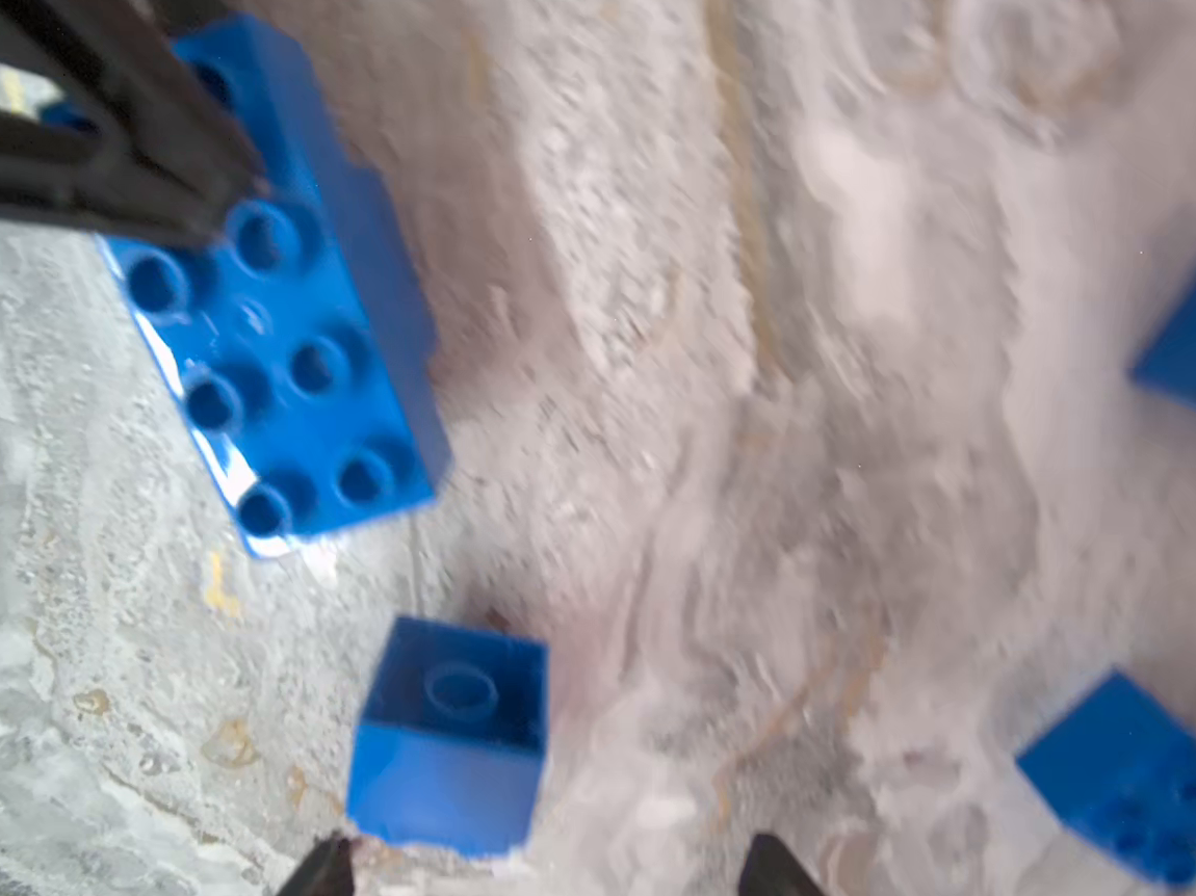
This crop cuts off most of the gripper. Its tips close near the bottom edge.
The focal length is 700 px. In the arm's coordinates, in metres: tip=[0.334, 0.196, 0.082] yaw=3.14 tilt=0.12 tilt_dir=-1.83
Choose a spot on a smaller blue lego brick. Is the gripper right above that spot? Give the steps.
Smaller blue lego brick: at (1135, 785)
Going straight down, the gripper lands at: (536, 750)
Gap right in the picture ≈ 0.128 m
Gap up in the picture ≈ -0.028 m
Picture right, in the arm's axes = (cos(yaw), sin(yaw)) = (cos(3.14), sin(3.14)) = (-1.000, 0.002)
Picture up, in the arm's axes = (-sin(yaw), cos(yaw)) = (-0.002, -1.000)
Move = gap right × picture right + gap up × picture up = 0.128 × (-1.000, 0.002) + (-0.028) × (-0.002, -1.000) = (-0.128, 0.028) m
New position = tip + move = (0.334, 0.196) + (-0.128, 0.028) = (0.206, 0.224) m
Length of the move = √((-0.128)² + 0.028²) = 0.131 m
Lined up (within 0.02 m)? 0.131 ≥ 0.02, so no
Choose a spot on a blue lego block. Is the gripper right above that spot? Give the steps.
Blue lego block: at (456, 715)
Going straight down, the gripper lands at: (536, 750)
Gap right in the picture ≈ -0.014 m
Gap up in the picture ≈ 0.004 m
Picture right, in the arm's axes = (cos(yaw), sin(yaw)) = (cos(3.14), sin(3.14)) = (-1.000, 0.002)
Picture up, in the arm's axes = (-sin(yaw), cos(yaw)) = (-0.002, -1.000)
Move = gap right × picture right + gap up × picture up = -0.014 × (-1.000, 0.002) + 0.004 × (-0.002, -1.000) = (0.014, -0.004) m
New position = tip + move = (0.334, 0.196) + (0.014, -0.004) = (0.348, 0.192) m
Length of the move = √(0.014² + (-0.004)²) = 0.015 m
Lined up (within 0.02 m)? 0.015 < 0.02, so yes
